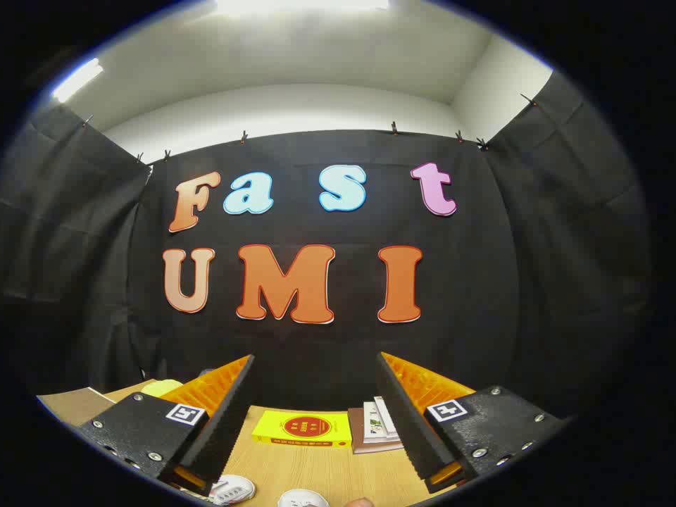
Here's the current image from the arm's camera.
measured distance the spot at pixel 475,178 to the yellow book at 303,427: 1291 mm
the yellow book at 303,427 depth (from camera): 449 mm
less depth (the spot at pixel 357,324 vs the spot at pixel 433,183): the spot at pixel 357,324
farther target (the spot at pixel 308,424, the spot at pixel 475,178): the spot at pixel 475,178
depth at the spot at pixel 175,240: 911 mm
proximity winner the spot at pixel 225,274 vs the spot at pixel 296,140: the spot at pixel 225,274
